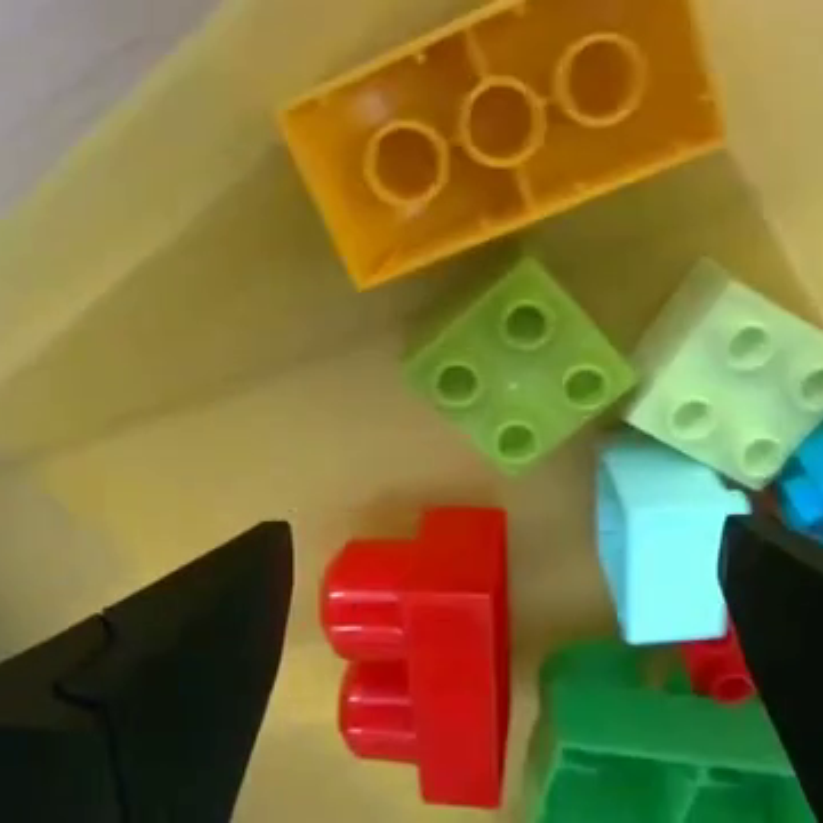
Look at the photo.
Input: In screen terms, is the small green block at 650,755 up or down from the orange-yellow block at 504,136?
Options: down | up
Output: down
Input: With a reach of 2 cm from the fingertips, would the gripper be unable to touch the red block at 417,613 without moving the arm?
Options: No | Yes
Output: Yes
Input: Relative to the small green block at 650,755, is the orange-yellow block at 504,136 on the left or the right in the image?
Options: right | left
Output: left
